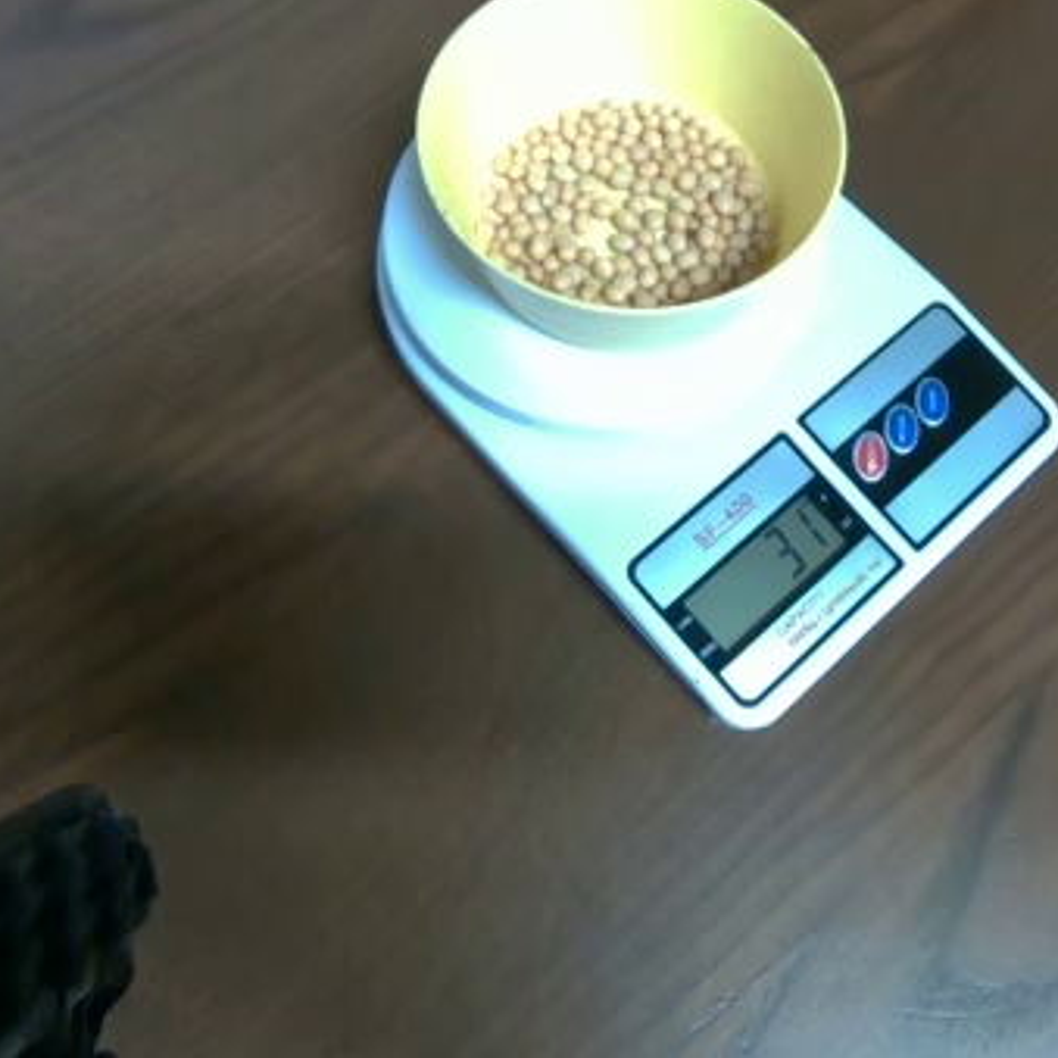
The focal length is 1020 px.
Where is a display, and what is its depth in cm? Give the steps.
Location: (788, 553)
Opposite edges: (705, 625), (824, 520)
Span in the image = sqrt((824 - 705)^2 + (625 - 520)^2) = 159 px
Actual span: about 4.9 cm
Depth = focal length * actual span / span in the image = 1020 * 4.9 / 159 = 31.4 cm
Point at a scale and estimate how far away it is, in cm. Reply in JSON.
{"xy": [759, 469], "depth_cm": 31.1}
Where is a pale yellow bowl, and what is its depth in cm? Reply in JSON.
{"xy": [622, 29], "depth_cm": 31.2}
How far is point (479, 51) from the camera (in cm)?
29.4
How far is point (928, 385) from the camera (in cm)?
32.5
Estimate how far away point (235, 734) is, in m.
0.298
